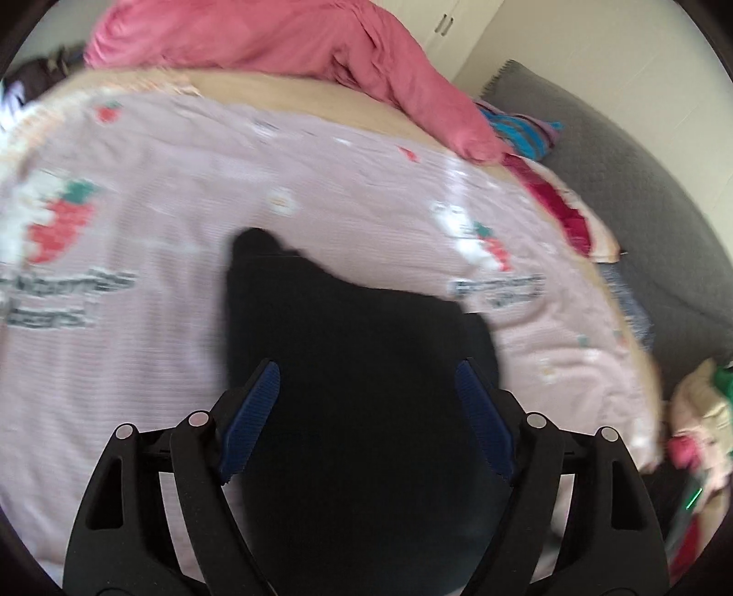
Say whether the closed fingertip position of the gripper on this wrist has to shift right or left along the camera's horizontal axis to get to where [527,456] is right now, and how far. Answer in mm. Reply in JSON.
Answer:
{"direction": "right", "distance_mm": 41}

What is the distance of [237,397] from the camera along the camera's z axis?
79mm

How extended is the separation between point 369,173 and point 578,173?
1277mm

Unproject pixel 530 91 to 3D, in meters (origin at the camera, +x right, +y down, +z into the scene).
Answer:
(1.040, -1.269, 1.216)

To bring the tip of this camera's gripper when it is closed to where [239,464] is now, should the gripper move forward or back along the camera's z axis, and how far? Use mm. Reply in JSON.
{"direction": "back", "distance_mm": 66}

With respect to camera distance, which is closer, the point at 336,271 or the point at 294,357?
the point at 294,357

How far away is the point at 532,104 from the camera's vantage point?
120.8 centimetres

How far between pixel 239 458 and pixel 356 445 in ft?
0.273

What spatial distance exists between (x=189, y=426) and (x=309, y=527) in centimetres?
9.2

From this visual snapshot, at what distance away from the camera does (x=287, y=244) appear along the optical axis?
0.249 meters

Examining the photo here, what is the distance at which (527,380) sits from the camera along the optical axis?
272mm

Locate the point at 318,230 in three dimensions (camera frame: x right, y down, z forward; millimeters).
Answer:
(-48, -62, 276)

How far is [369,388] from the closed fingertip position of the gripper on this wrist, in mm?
32

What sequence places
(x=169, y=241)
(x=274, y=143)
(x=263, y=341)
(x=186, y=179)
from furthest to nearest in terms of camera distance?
1. (x=274, y=143)
2. (x=186, y=179)
3. (x=169, y=241)
4. (x=263, y=341)

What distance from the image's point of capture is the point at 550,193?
899 millimetres

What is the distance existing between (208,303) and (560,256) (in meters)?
0.686

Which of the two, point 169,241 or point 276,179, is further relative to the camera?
point 276,179

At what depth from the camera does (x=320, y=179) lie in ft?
1.101

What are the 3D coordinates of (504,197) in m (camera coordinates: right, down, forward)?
(0.353, -0.243, 0.631)

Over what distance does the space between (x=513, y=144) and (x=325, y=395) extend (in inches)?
56.95

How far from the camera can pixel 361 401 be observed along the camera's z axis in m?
0.150

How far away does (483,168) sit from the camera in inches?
30.00

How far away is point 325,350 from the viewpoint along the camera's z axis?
161mm

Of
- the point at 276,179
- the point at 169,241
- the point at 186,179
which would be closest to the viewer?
the point at 169,241

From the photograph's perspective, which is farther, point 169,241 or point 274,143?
point 274,143

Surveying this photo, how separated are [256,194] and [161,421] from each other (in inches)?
9.12

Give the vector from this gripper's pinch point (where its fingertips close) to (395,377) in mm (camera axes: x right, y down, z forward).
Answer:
(18, 16, 35)
